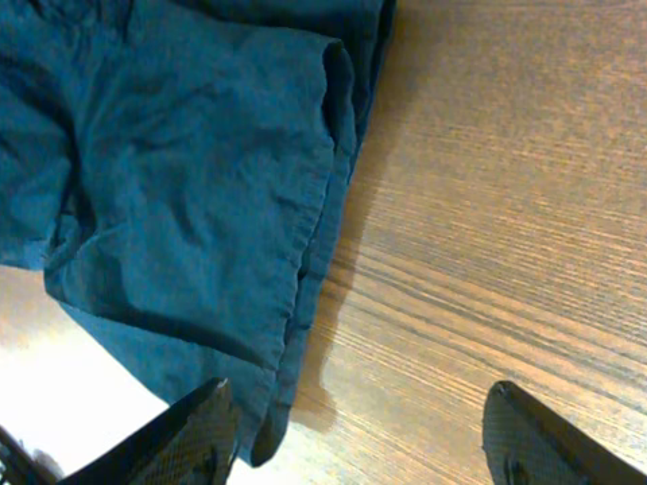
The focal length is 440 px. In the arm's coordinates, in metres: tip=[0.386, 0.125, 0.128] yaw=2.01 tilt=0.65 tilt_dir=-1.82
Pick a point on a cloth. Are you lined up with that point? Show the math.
Cloth: at (148, 123)
Spot straight below the gripper: (503, 304)
Gap right in the picture ≈ -0.260 m
Gap up in the picture ≈ 0.115 m
Picture right, in the arm's axes = (cos(yaw), sin(yaw)) = (cos(2.01), sin(2.01)) = (-0.425, 0.905)
Picture up, in the arm's axes = (-sin(yaw), cos(yaw)) = (-0.905, -0.425)
Move = gap right × picture right + gap up × picture up = -0.260 × (-0.425, 0.905) + 0.115 × (-0.905, -0.425) = (0.006, -0.284) m
Goal = tip + move = (0.386, 0.125) + (0.006, -0.284) = (0.392, -0.159) m
Distance to move = √(0.006² + (-0.284)²) = 0.284 m
Lined up (within 0.02 m)? 0.284 ≥ 0.02, so no
